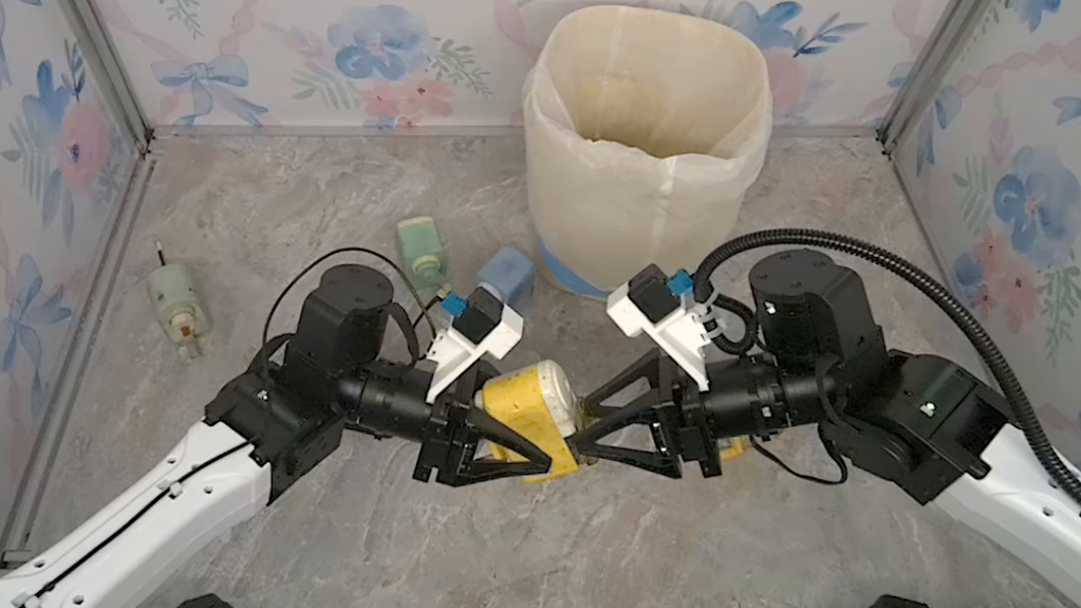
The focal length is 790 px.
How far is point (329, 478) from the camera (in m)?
0.893
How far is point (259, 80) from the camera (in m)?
1.192
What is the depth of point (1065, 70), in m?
0.919
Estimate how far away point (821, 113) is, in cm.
124.9
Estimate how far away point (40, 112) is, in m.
1.004
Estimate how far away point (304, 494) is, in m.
0.880
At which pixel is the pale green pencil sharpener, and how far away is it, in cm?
(180, 308), 94.3 cm
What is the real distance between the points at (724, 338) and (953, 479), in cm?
16.6
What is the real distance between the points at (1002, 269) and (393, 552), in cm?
84.7
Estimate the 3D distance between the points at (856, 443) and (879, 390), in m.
0.042
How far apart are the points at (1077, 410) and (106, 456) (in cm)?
111.1
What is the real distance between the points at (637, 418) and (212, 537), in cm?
30.1
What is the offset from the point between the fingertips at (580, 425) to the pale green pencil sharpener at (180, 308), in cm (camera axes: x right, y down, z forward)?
-43.5, -5.6, 31.2
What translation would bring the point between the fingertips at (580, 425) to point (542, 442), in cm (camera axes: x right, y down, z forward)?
-3.2, 0.9, -1.6
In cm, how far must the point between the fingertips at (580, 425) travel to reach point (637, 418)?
6.8
